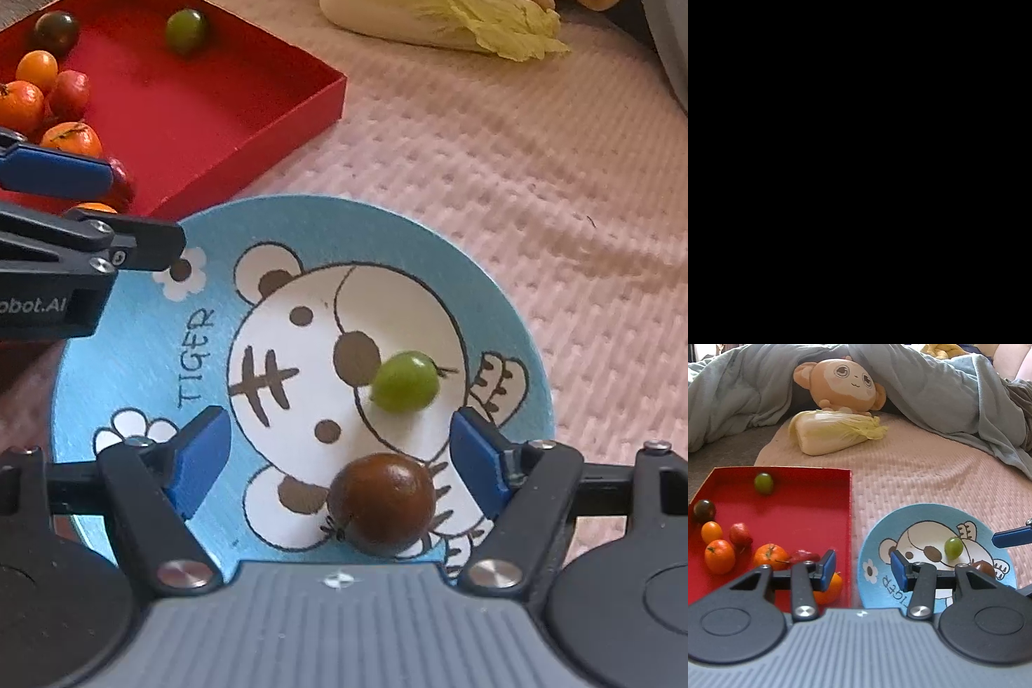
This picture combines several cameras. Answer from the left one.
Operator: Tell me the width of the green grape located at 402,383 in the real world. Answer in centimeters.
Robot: Looks like 2.7 centimeters.
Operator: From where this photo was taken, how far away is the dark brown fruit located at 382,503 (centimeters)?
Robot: 17.5 centimeters or so.
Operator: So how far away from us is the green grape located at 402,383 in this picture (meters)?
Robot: 0.210 meters.
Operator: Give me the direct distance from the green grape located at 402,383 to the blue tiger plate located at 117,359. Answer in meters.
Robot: 0.122 meters
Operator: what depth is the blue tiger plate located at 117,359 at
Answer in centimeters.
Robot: Estimated at 21.2 centimeters.
